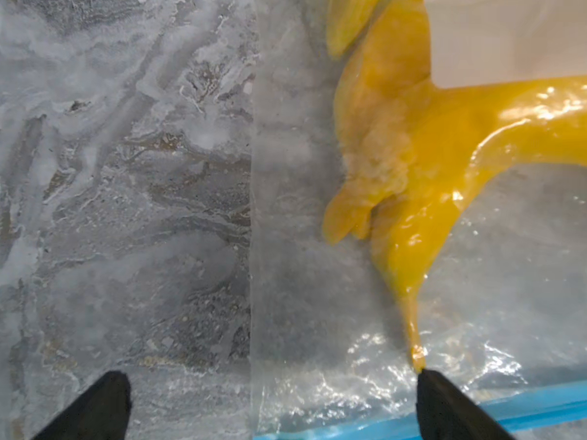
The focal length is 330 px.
What distance separates the blue zip strip from the camera? Reply in plain English.
=> 14.4 centimeters, roughly.
how much to move the arm left or right and up or down so it lines up with the blue zip strip
Reply in plain English.
=> The offset is 12.0 centimeters right and 5.1 centimeters down.
